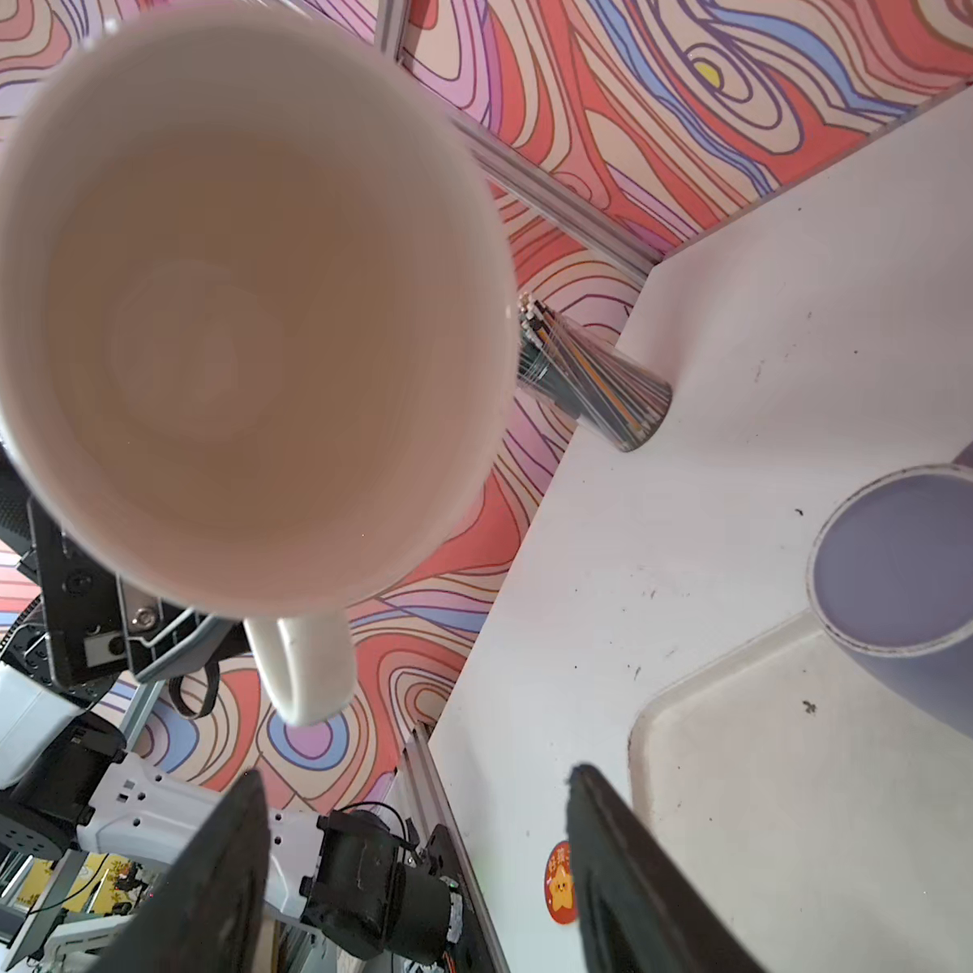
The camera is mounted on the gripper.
Trimming one side off the image so that the part of the tray at pixel (868, 846) is cut out, which side goes, the right or left?
Answer: Right
If the mug at pixel (944, 593) gets towed away from the middle of the image, which side goes first, left or right?
Answer: Right
If this photo were flipped top to bottom, which half would the part of the tray at pixel (868, 846) appear in, right or left?
Answer: Right
